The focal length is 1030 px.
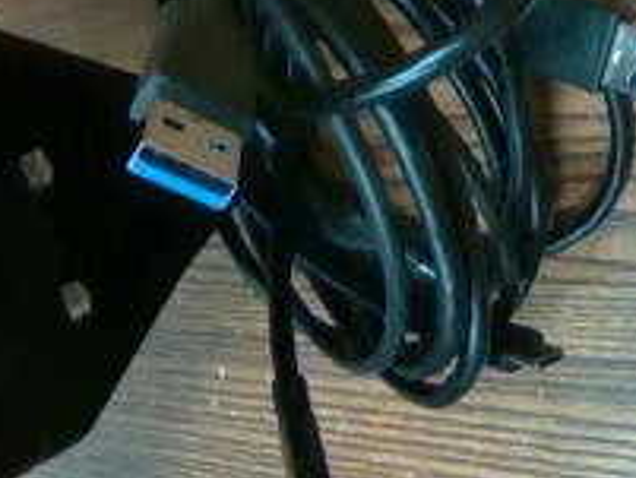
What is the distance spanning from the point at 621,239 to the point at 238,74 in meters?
0.086

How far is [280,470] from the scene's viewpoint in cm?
28.8

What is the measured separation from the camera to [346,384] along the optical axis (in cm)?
26.5

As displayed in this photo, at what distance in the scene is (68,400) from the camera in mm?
167

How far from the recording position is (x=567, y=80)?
18.8cm

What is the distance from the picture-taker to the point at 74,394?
16.7 centimetres

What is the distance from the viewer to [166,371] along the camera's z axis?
11.86 inches

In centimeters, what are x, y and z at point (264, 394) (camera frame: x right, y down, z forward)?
(-1.3, 4.1, 28.3)

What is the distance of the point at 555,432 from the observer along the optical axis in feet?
0.765

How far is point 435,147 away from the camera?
166 mm

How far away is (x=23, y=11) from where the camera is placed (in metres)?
0.287

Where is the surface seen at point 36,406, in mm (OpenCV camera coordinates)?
(-40, 24, 162)

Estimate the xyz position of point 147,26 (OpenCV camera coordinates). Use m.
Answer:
(-0.040, -0.052, 0.265)
